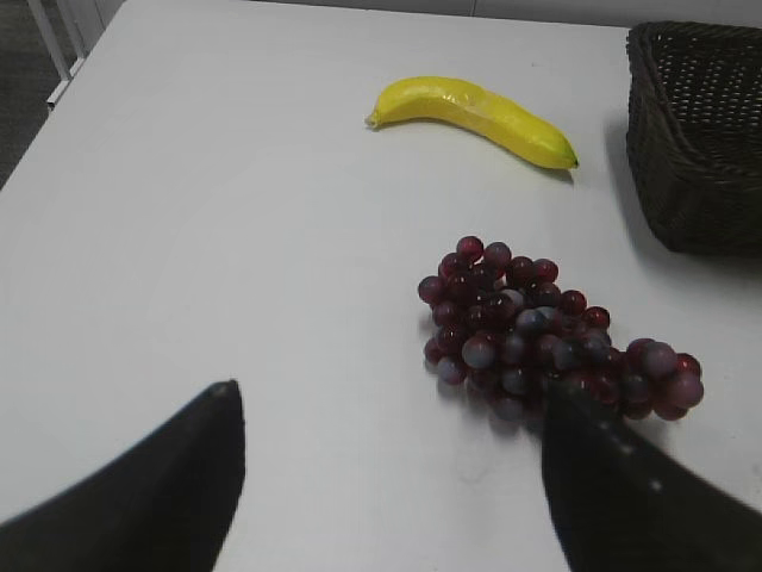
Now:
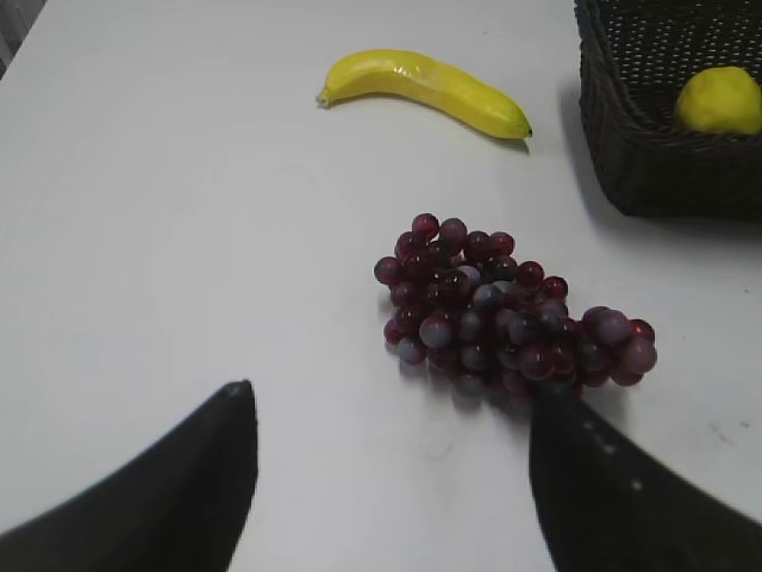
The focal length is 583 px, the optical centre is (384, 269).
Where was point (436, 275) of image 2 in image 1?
[479, 298]
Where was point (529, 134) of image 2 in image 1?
[575, 165]
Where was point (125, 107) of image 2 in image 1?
[182, 120]
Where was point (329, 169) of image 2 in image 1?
[375, 189]
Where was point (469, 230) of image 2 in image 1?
[513, 255]
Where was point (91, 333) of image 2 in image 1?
[138, 333]
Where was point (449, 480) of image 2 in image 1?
[484, 504]
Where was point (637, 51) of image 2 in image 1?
[686, 90]
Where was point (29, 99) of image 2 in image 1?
[92, 108]
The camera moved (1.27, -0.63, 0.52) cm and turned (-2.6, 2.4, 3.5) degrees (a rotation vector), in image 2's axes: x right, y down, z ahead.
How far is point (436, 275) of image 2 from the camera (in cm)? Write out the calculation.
In image 1: (479, 298)
Lens distortion: small
With the camera's turn undone = (479, 298) rotated by (2.6, -2.4, -3.5) degrees = (455, 266)
Disparity in x = 455 - 436 = 19 px
Pixels from centre = 455 - 384 = 71 px
Depth = (focal length * move right - pixels from centre * move ahead) / disparity = (583 * 1.27 - 71 * 0.52) / 19 = (740.41 - 36.92) / 19 = 703.49 / 19 = 37.0 cm
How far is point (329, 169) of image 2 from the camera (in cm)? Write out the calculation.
In image 1: (375, 189)
Lens distortion: small
With the camera's turn undone = (375, 189) rotated by (2.6, -2.4, -3.5) degrees = (345, 163)
Disparity in x = 345 - 329 = 16 px
Pixels from centre = 345 - 384 = -39 px
Depth = (focal length * move right - pixels from centre * move ahead) / disparity = (583 * 1.27 - (-39) * 0.52) / 16 = (740.41 - (-20.28)) / 16 = 760.69 / 16 = 47.5 cm
